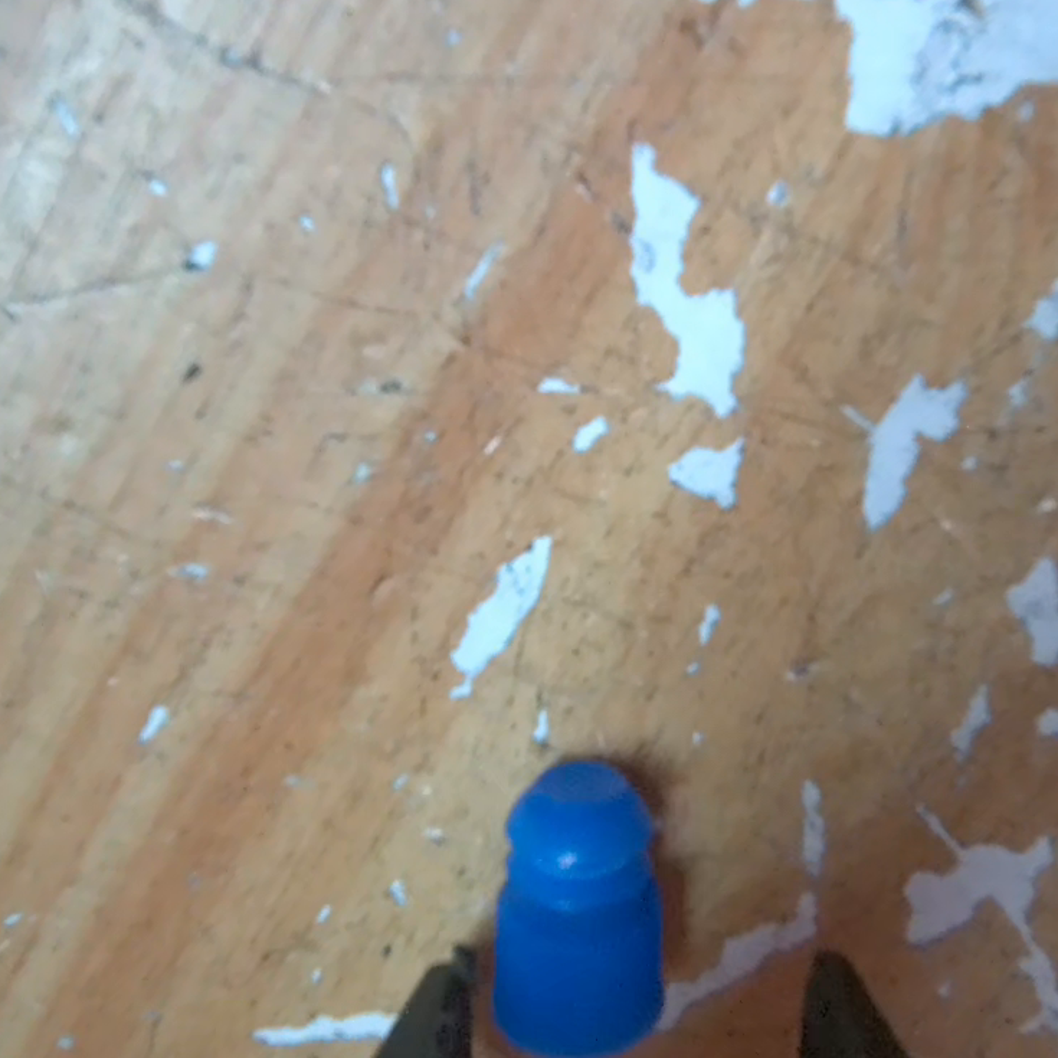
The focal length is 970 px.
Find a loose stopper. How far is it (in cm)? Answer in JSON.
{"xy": [575, 936], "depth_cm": 8.8}
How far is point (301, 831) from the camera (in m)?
0.10
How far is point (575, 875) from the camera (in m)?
0.09
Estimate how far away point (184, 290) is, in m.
0.08
